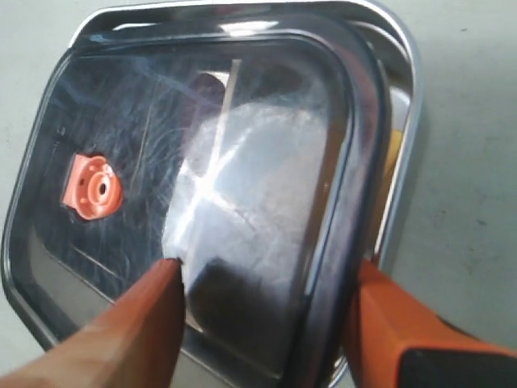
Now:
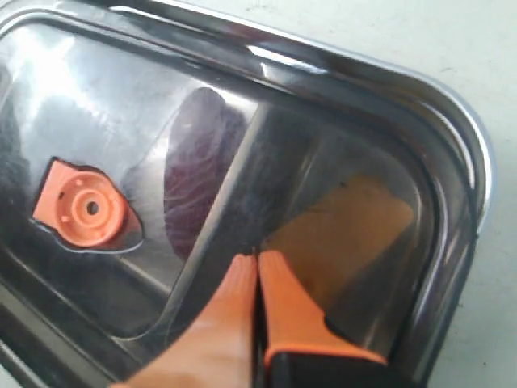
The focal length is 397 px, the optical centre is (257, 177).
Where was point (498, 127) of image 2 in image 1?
[485, 28]
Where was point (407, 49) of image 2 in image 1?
out of view
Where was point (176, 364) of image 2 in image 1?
on the gripper
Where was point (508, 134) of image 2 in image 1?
[496, 32]
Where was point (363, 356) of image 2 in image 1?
on the gripper
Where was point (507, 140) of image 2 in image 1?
[497, 38]
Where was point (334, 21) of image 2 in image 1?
out of view
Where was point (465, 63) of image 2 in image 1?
out of view
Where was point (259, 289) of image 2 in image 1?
on the gripper
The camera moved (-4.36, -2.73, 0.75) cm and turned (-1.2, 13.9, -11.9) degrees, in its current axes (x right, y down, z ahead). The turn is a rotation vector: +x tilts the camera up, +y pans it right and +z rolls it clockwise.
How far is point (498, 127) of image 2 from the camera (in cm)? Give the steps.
Same point in image 1: (485, 28)
Lens distortion: small
Without the rotation = (485, 28) rotated by (1.2, -13.9, 11.9) degrees = (395, 71)
Disparity in x = 395 − 498 = -103 px
Pixels from centre = 395 − 257 = 138 px
Depth = (focal length × move right − pixels from centre × move ahead) / disparity = (397 × (-4.36) − 138 × 0.75) / (-103) = (-1730.92 − 103.5) / (-103) = -1834.42 / (-103) = 17.8 cm
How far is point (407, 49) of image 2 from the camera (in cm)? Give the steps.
Same point in image 1: out of view, so can't triangulate
Estimated depth ≈ 19.7 cm
